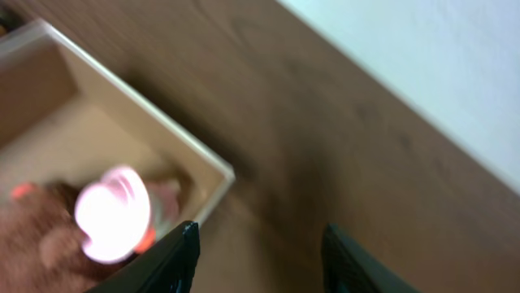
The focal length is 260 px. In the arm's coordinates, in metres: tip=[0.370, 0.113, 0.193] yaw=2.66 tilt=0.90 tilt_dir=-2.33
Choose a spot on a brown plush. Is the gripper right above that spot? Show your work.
Brown plush: pixel (45, 264)
Going straight down, the gripper lands at: (193, 256)
Gap right in the image ≈ -0.099 m
Gap up in the image ≈ -0.009 m
Image right, in the arm's axes = (cos(yaw), sin(yaw)) = (cos(2.66), sin(2.66)) = (-0.886, 0.463)
Image up, in the arm's axes = (-sin(yaw), cos(yaw)) = (-0.463, -0.886)
Move = gap right · image right + gap up · image up = -0.099 · (-0.886, 0.463) + (-0.009) · (-0.463, -0.886) = (0.092, -0.038) m
New position = tip + move = (0.370, 0.113) + (0.092, -0.038) = (0.462, 0.075) m
Distance to move = √(0.092² + (-0.038)²) = 0.100 m
Lined up (within 0.02 m)? 0.100 ≥ 0.02, so no
